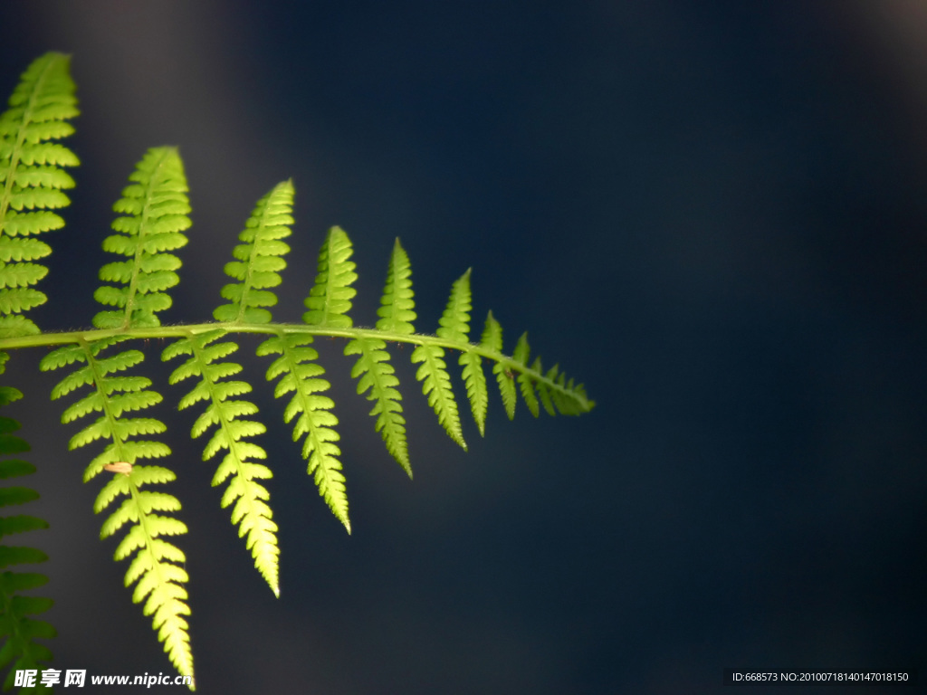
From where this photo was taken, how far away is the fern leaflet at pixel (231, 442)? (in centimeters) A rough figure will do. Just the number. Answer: 12
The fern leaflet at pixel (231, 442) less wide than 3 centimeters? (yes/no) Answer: yes
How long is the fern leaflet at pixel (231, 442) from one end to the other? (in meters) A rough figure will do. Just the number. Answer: 0.05
